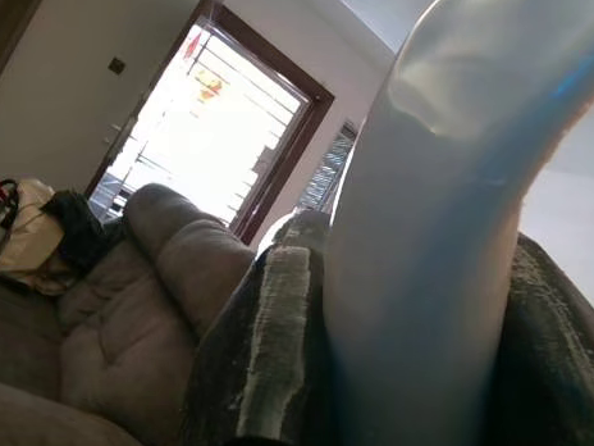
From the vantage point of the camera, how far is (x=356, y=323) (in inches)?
2.36

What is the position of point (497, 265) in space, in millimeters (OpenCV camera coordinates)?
(22, 5, 55)

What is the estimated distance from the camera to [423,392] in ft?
0.198

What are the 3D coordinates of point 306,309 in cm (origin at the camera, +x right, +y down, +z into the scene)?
(0.1, 1.0, 6.2)

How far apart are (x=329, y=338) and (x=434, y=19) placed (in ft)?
0.142

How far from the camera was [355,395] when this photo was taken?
0.062 meters

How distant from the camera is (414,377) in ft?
0.197

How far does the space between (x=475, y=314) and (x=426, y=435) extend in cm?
1.7

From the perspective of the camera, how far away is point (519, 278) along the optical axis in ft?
0.197

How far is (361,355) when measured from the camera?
0.061 m

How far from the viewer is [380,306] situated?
0.058 meters

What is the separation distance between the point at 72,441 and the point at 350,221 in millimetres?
976

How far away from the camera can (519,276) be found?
6.0 centimetres

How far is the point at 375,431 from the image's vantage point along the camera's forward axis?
0.063 metres

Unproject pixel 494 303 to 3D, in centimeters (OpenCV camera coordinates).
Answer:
(2.2, 0.9, 5.8)
